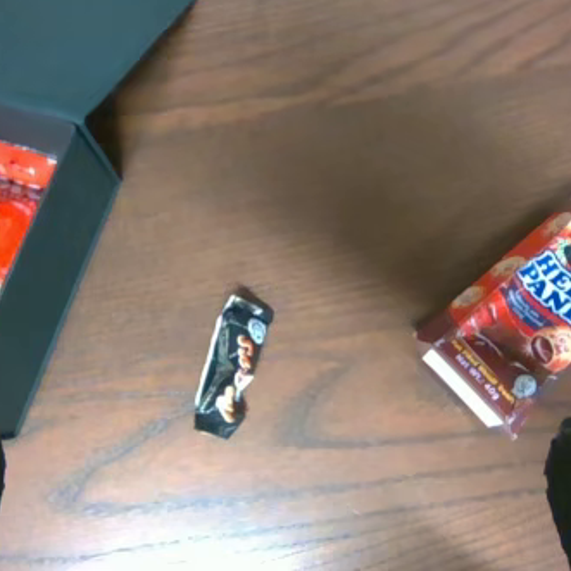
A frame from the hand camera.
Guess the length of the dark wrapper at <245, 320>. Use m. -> approximately 0.080 meters
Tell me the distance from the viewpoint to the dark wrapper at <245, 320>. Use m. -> approximately 0.341 meters
